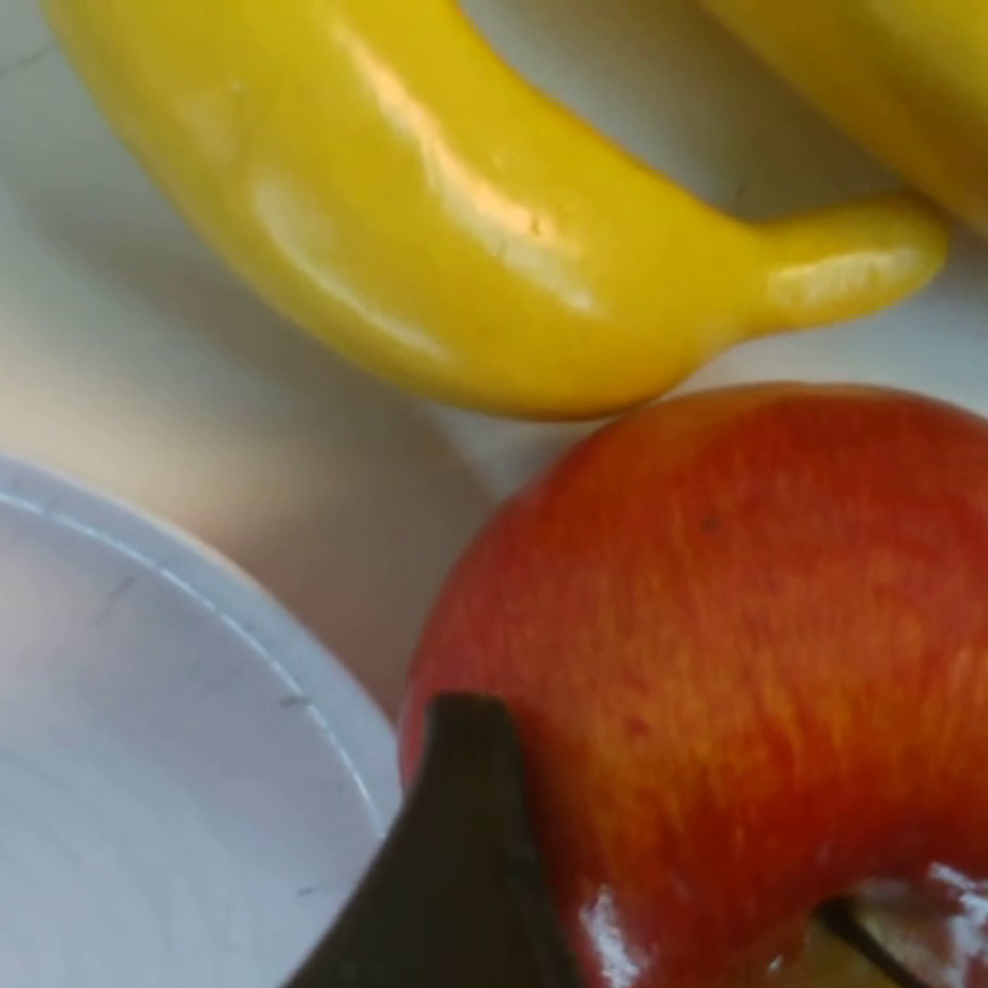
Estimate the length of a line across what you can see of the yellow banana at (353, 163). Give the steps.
Actual span: about 7.9 cm
Edge pixels: (65, 42), (760, 334)
Apparent span = sqrt((760 - 65)^2 + (334 - 42)^2) = 754 px
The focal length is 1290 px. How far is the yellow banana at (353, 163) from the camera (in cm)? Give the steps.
Distance from the camera = focal length * actual span / apparent span = 1290 * 7.9 / 754 = 13.5 cm
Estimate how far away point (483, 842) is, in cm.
8.3
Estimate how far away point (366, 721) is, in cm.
17.3
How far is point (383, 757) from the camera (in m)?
0.175
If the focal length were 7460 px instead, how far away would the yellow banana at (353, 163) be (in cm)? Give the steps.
Distance from the camera = focal length * actual span / apparent span = 7460 * 7.9 / 754 = 78.2 cm
